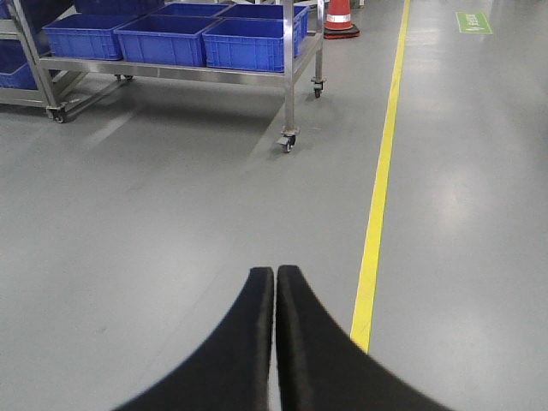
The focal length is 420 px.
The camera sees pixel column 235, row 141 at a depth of 2.3 metres.
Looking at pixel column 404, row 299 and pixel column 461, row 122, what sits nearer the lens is pixel column 404, row 299.
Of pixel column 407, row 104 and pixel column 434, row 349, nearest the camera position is pixel column 434, row 349.
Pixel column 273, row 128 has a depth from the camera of 2.4 metres.
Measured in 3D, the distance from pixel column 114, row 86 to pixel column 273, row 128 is 1.3 metres.
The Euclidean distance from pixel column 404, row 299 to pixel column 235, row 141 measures 1.3 metres.
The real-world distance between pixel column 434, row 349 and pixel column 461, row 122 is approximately 1.6 metres.
